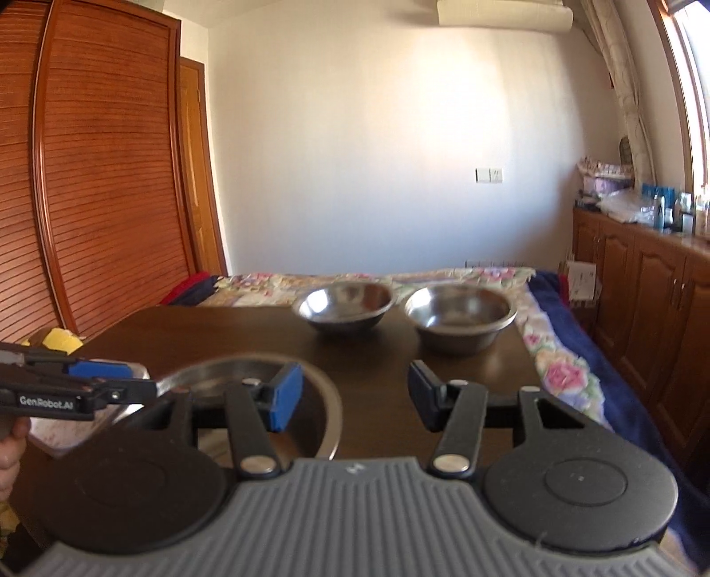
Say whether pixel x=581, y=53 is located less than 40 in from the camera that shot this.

No

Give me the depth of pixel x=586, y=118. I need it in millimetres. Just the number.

1503

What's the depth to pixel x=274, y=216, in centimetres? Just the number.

222.0

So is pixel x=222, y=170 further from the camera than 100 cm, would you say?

Yes

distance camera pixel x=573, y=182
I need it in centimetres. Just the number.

167.5

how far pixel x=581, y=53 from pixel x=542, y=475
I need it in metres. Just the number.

2.506

